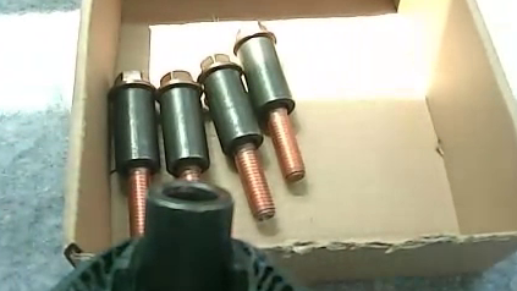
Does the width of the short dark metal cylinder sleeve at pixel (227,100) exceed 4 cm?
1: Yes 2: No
2

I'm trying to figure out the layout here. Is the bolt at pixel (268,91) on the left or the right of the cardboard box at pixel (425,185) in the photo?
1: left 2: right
1

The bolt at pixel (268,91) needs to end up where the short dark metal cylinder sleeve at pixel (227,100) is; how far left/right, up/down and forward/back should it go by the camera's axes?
Left: 1.7 cm / down: 0.4 cm / back: 0.3 cm

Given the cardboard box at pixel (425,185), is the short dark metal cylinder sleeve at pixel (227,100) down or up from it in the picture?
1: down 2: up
2

